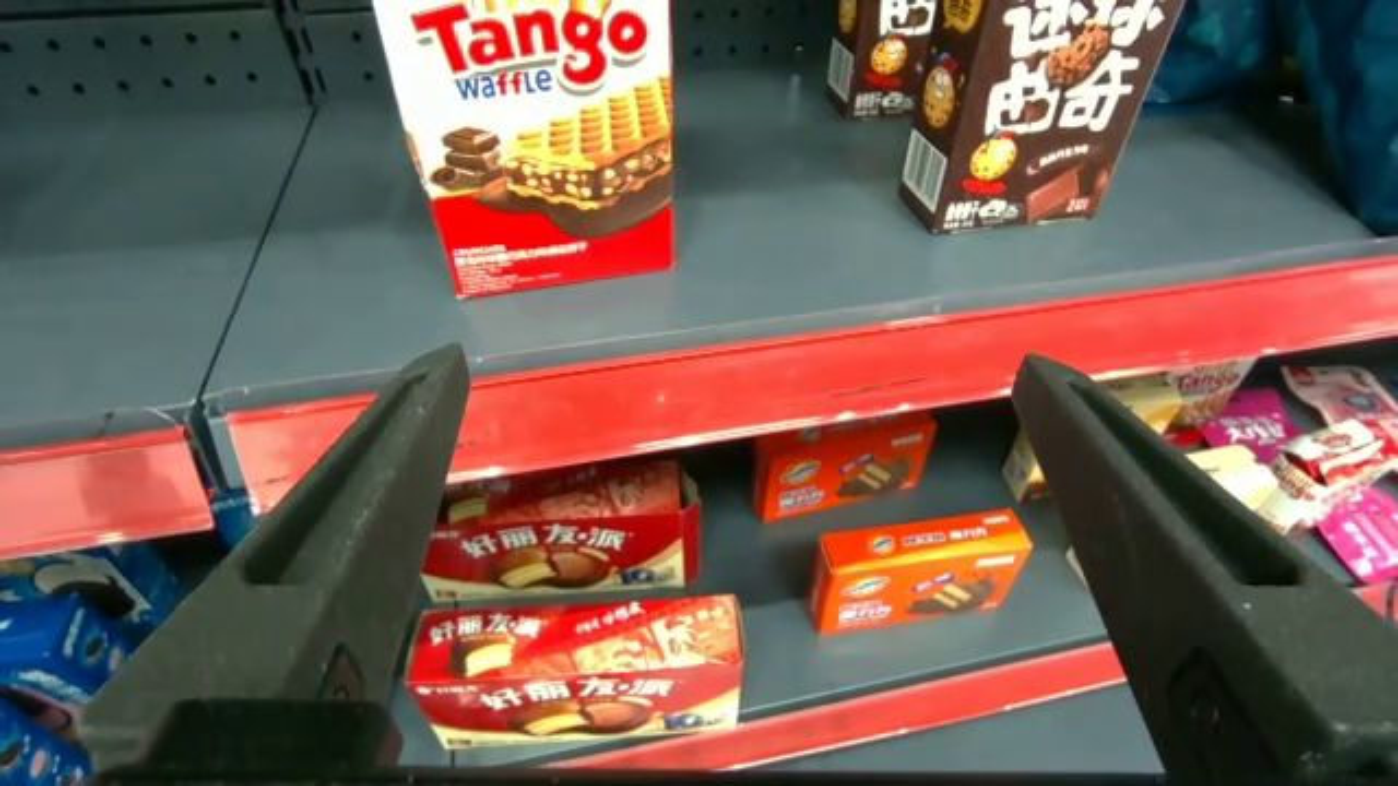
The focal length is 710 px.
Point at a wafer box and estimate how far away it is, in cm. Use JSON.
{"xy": [547, 132], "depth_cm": 28.4}
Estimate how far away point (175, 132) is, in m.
0.424
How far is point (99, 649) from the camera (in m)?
0.515
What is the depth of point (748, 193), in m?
0.374
